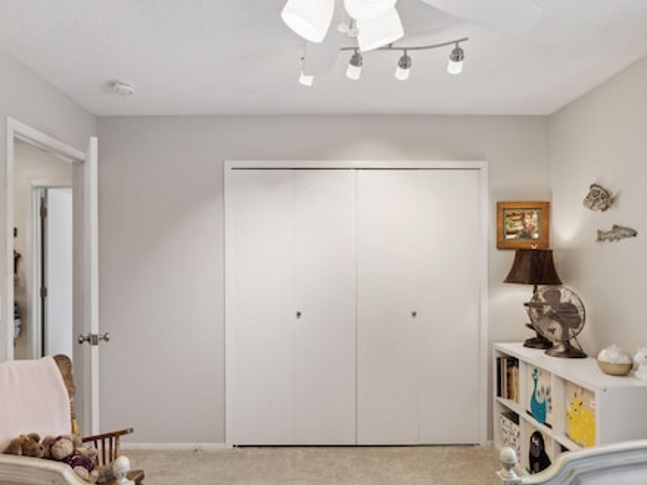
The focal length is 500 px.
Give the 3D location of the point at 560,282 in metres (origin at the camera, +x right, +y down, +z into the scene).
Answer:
(1.58, 0.27, 3.33)

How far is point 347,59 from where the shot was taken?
107 inches

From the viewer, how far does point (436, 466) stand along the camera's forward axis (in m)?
3.18

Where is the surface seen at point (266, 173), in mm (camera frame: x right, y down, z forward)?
(-415, -495, 3624)

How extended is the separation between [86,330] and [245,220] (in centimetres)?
136

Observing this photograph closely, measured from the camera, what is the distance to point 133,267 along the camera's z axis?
11.8 ft

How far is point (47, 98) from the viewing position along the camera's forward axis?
2.95 m

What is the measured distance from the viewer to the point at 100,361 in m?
3.54

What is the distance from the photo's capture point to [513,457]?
51.8 inches

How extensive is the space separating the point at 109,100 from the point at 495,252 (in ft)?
9.36

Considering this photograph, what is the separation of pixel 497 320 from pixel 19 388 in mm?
2974

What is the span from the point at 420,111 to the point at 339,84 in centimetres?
78

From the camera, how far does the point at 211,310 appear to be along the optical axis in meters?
3.58

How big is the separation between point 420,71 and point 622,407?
6.53ft

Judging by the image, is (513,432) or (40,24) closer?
(40,24)

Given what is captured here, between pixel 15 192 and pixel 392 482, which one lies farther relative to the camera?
pixel 15 192

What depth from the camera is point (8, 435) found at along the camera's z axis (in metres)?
2.01

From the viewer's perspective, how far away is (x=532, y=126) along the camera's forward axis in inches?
145

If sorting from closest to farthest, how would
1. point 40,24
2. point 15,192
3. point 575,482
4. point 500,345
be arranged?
1. point 575,482
2. point 40,24
3. point 500,345
4. point 15,192

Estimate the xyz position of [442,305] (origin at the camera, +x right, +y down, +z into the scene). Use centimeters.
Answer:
(86, 46, 359)

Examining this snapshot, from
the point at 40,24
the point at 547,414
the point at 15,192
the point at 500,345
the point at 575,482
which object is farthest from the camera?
the point at 15,192

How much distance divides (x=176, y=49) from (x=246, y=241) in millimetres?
1429
